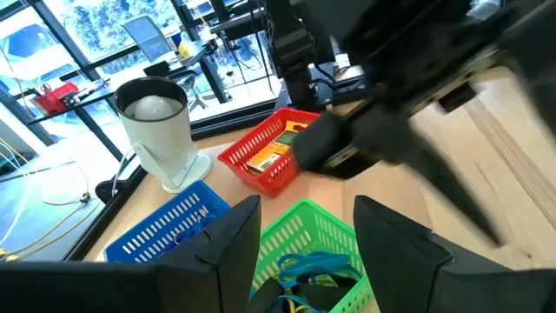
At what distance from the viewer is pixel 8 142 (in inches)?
145.74

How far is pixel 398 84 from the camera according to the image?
155mm

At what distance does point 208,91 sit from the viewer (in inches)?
117.10

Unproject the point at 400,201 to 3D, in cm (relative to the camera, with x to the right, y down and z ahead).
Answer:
(14.4, 5.0, 33.7)

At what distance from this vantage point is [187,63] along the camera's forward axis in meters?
1.839

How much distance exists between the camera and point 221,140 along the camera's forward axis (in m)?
0.629

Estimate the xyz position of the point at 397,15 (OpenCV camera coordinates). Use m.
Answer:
(0.056, -0.068, 0.132)

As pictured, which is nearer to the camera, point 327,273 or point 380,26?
point 380,26

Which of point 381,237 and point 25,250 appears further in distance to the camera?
point 25,250

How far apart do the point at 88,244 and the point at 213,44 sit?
200.1 cm

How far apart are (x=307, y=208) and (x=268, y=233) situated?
0.050 m

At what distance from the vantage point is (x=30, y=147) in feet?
12.710

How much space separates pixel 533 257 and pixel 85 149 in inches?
171.08

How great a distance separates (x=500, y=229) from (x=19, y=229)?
350.4 cm

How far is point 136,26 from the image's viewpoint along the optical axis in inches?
106.64

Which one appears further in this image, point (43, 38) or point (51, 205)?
point (43, 38)

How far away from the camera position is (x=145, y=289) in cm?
3.6

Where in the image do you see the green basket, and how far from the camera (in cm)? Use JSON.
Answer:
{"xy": [306, 260], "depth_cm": 29.6}
